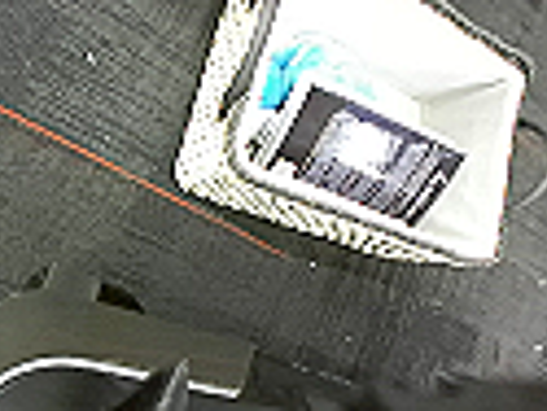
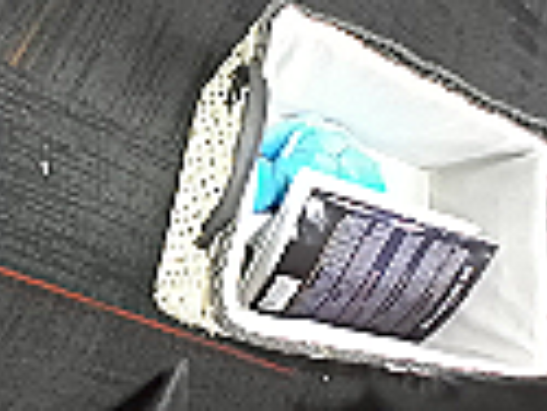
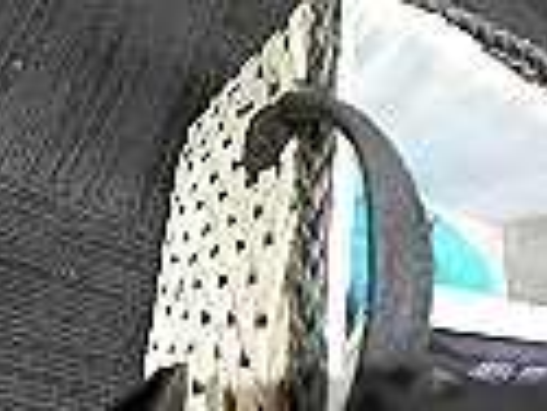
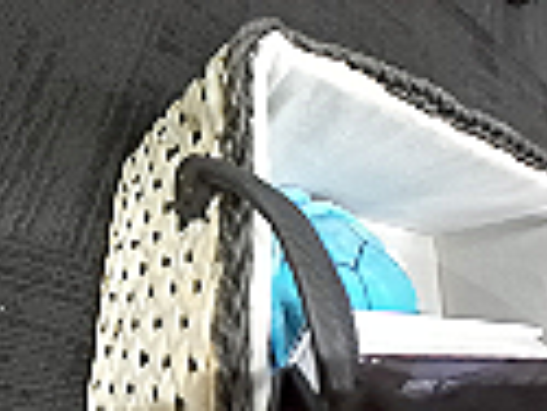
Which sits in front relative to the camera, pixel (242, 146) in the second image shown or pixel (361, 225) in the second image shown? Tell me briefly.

The closer one is pixel (242, 146) in the second image shown.

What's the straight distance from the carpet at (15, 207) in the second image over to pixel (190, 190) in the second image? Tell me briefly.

Around 6.8 in.

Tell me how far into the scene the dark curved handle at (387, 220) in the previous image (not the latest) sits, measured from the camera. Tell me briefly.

Around 3.6 in.

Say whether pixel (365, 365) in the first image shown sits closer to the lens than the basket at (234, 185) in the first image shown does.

no

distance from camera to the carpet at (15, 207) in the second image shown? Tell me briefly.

It's about 14.3 in away.

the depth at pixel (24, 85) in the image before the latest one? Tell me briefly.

About 10.0 in from the camera.

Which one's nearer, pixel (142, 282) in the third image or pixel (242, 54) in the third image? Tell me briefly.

Pixel (142, 282) in the third image, I think.

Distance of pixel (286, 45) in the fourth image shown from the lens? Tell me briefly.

The camera is 7.5 in from pixel (286, 45) in the fourth image shown.

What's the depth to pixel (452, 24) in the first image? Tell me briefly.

Looks like 20.3 in.

